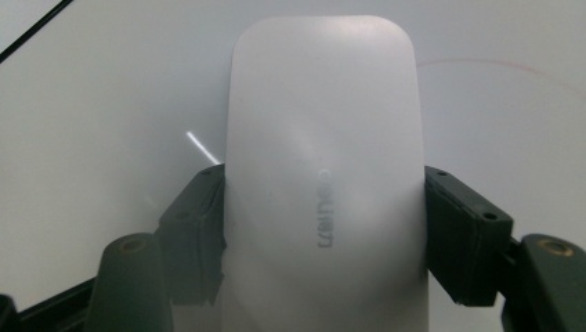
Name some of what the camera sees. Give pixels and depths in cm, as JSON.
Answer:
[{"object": "eraser", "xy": [325, 139], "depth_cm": 8.9}, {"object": "whiteboard", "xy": [104, 104], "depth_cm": 14.9}]

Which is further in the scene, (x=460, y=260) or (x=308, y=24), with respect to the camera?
(x=308, y=24)

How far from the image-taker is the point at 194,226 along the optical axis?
0.224 feet

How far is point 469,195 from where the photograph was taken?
0.077m

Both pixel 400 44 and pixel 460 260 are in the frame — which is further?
pixel 400 44

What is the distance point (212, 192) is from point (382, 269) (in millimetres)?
52

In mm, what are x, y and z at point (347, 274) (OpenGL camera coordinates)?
(15, -30, -84)

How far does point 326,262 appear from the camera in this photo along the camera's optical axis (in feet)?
0.275

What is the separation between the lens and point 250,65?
0.310 feet

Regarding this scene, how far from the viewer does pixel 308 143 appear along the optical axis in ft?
0.289

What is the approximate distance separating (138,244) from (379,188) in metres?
0.063

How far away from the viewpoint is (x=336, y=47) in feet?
0.312

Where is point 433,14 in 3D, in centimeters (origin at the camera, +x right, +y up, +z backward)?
(7.6, 8.2, -16.2)

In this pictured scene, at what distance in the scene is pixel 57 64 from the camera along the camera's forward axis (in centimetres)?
14.9

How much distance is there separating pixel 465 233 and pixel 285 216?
0.149ft

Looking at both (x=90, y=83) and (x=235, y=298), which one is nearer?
(x=235, y=298)

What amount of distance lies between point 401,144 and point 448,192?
0.019 m

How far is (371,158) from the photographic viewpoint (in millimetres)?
88
